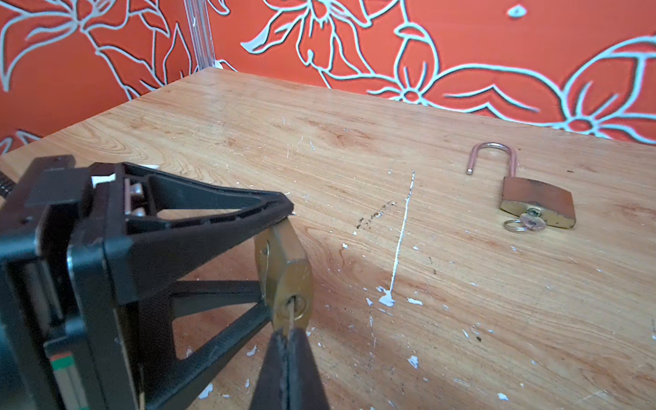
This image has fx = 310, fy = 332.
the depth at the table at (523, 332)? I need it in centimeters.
Looks like 24.3 centimeters.
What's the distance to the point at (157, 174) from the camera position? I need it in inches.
About 5.2 inches from the camera.
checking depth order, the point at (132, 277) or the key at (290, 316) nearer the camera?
The point at (132, 277) is nearer.
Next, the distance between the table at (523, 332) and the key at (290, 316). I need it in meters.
~0.189 meters
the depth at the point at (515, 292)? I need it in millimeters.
About 266 millimeters.
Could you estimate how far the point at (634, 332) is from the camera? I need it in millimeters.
The point at (634, 332) sits about 248 millimeters away.
